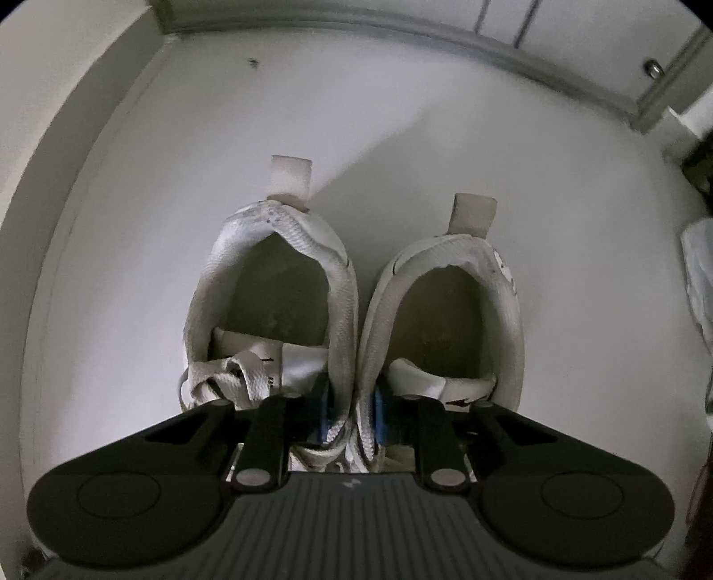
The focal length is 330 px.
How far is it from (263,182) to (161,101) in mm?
213

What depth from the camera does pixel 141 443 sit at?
6.3 centimetres

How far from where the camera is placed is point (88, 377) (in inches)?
9.69

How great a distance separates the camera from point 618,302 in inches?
11.04

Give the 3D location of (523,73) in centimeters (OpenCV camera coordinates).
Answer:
(22.3, -30.1, 31.7)

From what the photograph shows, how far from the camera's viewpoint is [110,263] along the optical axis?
0.27 meters

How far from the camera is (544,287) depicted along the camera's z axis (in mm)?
280

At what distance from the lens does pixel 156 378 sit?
0.25 meters

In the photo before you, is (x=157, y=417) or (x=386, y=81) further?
(x=386, y=81)

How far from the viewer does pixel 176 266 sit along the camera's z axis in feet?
0.89

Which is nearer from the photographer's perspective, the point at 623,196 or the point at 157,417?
the point at 157,417

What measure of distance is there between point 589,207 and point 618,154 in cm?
14.4

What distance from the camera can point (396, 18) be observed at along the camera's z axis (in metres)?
0.30

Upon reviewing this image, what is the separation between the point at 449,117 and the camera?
31.2 cm

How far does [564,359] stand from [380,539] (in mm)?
295

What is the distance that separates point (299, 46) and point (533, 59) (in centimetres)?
30.7

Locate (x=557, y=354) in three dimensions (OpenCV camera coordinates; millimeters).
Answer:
(191, 49, 267)

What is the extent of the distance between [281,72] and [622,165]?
46.7 cm

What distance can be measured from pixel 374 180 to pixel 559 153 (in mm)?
236

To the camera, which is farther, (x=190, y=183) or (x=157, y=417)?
(x=190, y=183)

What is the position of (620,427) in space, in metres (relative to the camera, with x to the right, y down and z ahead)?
(0.288, 0.136, 0.254)
